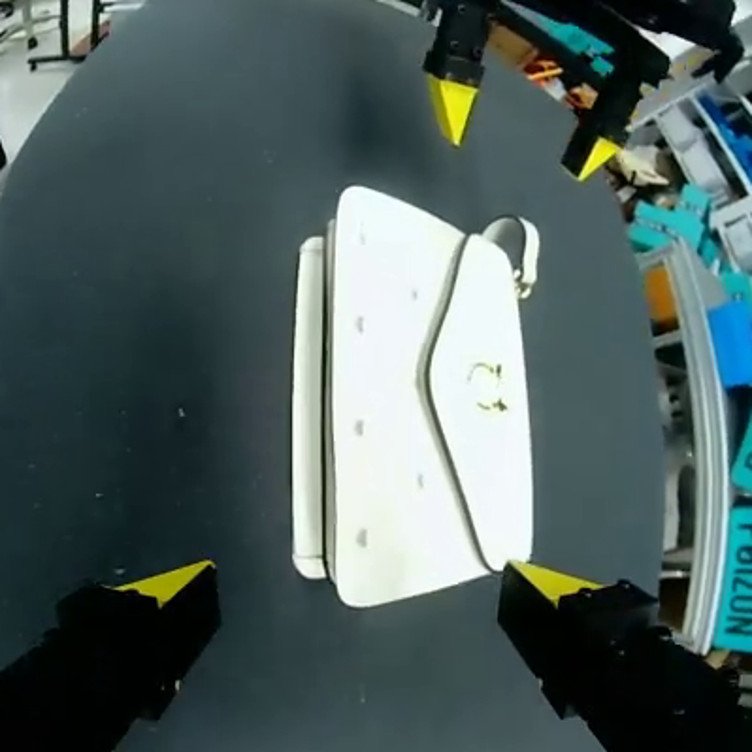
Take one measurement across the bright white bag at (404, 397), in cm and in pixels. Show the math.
True size ~ 13.3 cm
Edges: (292, 395), (526, 400)
Apparent size = sqrt((526 - 292)**2 + (400 - 395)**2) = 234 px
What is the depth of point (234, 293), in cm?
21.1
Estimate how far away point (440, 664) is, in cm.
23.2
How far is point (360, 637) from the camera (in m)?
0.213
